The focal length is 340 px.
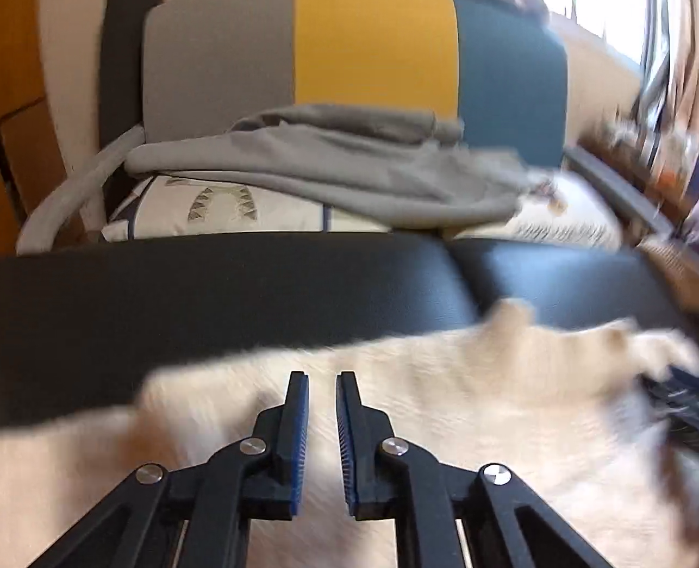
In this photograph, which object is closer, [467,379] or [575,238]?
[467,379]

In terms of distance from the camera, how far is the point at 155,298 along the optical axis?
0.223 meters

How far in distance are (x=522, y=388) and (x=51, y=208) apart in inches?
24.44

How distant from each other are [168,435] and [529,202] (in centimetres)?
68.1

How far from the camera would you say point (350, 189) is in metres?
0.532

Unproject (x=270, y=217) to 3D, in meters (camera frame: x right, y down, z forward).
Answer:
(-0.118, -0.101, 0.492)

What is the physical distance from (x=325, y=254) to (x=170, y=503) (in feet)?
0.769

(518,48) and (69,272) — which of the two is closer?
(69,272)

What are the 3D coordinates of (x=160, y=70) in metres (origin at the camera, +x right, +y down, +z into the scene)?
(-0.431, -0.512, 0.578)

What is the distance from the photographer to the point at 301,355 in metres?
0.166

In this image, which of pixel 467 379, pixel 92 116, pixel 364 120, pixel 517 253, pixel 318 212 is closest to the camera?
pixel 467 379

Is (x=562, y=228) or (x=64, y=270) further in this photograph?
(x=562, y=228)

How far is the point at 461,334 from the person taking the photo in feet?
0.573

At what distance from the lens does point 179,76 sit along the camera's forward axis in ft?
1.946

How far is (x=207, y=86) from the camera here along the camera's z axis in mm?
616

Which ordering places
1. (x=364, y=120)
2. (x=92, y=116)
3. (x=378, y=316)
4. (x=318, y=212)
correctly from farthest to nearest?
(x=92, y=116)
(x=364, y=120)
(x=318, y=212)
(x=378, y=316)

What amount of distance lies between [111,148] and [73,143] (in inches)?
24.33

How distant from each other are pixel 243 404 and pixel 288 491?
0.073 metres

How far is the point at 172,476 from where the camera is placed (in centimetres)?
6.5

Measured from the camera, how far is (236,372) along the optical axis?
144 mm

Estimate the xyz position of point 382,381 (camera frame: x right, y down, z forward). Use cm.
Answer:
(1.7, 4.7, 15.6)

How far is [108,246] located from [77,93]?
103.5cm

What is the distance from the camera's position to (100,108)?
2.093 ft
